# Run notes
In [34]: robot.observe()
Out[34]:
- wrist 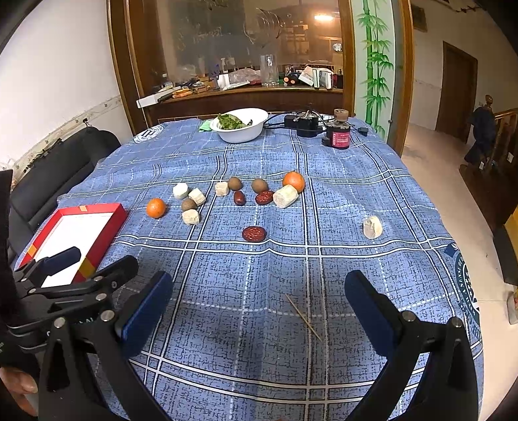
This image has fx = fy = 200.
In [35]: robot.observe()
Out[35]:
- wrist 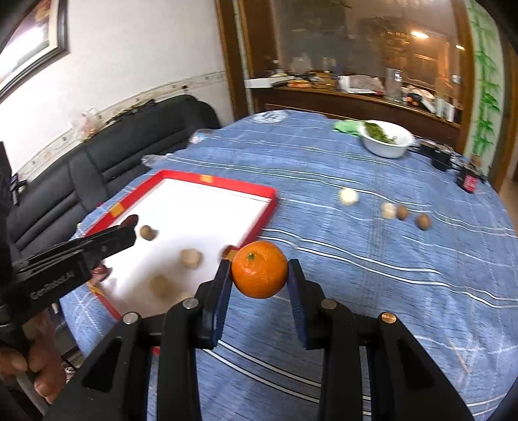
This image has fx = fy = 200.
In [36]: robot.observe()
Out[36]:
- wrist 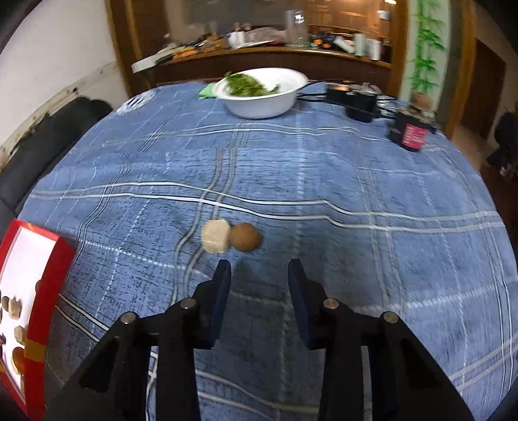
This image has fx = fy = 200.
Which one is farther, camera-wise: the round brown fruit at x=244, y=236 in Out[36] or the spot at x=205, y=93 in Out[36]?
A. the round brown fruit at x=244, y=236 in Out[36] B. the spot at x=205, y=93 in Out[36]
B

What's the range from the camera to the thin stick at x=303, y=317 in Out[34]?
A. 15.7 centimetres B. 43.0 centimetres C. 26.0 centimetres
A

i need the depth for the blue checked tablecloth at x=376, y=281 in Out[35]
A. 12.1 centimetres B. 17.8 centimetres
B

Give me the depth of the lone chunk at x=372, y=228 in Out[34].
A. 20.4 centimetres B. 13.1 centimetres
A

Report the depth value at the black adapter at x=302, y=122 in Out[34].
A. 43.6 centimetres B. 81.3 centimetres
A

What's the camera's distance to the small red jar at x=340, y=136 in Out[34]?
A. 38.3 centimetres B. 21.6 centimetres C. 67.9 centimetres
A

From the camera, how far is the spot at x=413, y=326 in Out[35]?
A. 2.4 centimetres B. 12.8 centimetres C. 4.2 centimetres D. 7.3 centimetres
B

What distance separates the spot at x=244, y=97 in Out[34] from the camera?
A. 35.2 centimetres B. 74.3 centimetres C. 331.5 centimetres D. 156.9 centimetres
B

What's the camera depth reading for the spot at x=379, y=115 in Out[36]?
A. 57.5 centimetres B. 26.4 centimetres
B

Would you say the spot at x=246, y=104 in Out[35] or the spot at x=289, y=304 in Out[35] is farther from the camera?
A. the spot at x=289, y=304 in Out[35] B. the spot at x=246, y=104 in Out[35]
B

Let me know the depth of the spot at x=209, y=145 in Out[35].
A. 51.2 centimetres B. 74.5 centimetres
A

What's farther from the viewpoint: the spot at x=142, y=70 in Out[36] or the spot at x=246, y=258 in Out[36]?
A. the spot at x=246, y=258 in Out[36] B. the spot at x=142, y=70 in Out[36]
B

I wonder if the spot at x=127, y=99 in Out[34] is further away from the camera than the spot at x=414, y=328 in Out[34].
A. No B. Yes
B

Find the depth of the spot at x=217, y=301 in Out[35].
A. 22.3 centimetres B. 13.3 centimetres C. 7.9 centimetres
C

